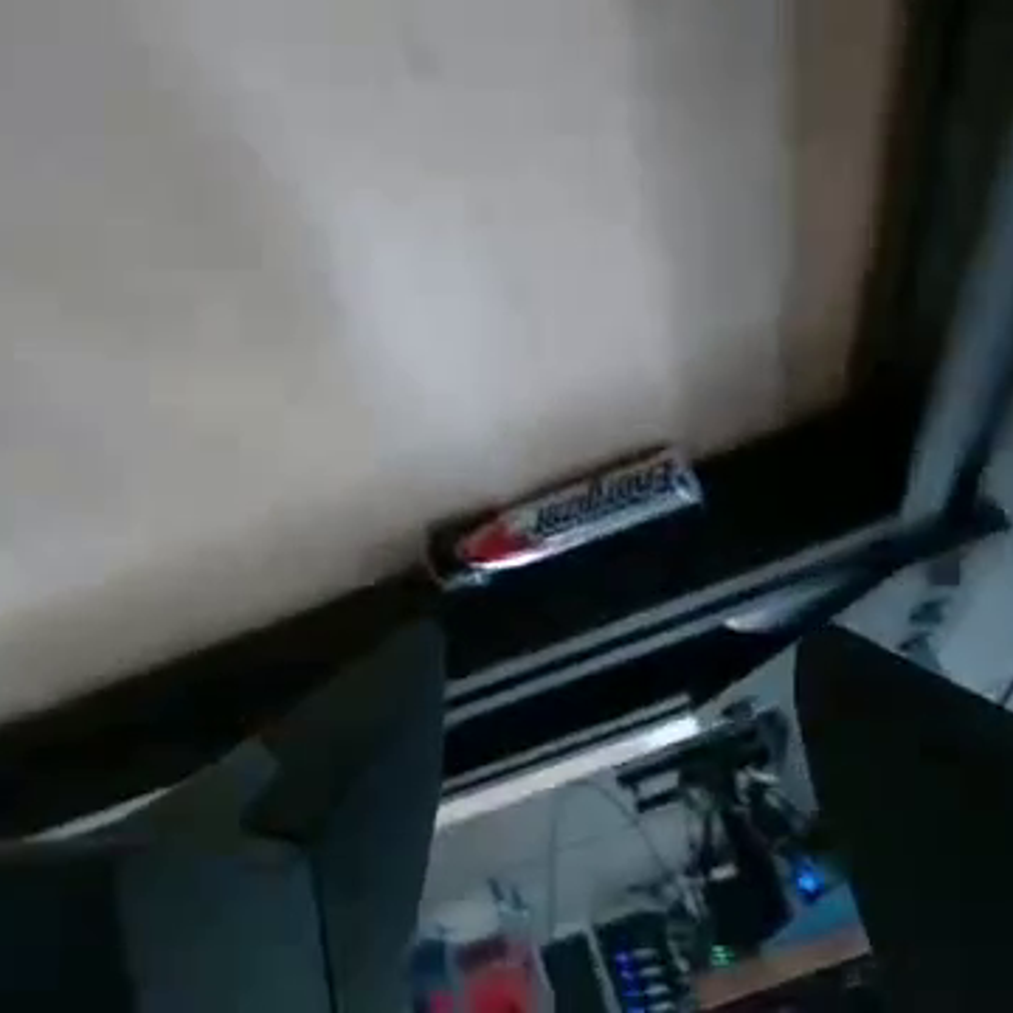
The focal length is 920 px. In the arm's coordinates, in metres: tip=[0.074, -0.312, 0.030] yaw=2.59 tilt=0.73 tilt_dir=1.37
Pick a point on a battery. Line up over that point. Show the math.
Battery: pixel (569, 519)
Where the gripper would land: (550, 414)
Gap right in the picture: about 0.001 m
Gap up in the picture: about -0.021 m
Picture right, in the arm's axes = (cos(yaw), sin(yaw)) = (cos(2.59), sin(2.59)) = (-0.852, 0.524)
Picture up, in the arm's axes = (-sin(yaw), cos(yaw)) = (-0.524, -0.852)
Move = gap right * picture right + gap up * picture up = 0.001 * (-0.852, 0.524) + (-0.021) * (-0.524, -0.852) = (0.010, 0.018) m
New position = tip + move = (0.074, -0.312) + (0.010, 0.018) = (0.084, -0.294) m
Distance to move = sqrt(0.010^2 + 0.018^2) = 0.021 m
Already lined up (within 0.02 m)? 0.021 >= 0.02, so no
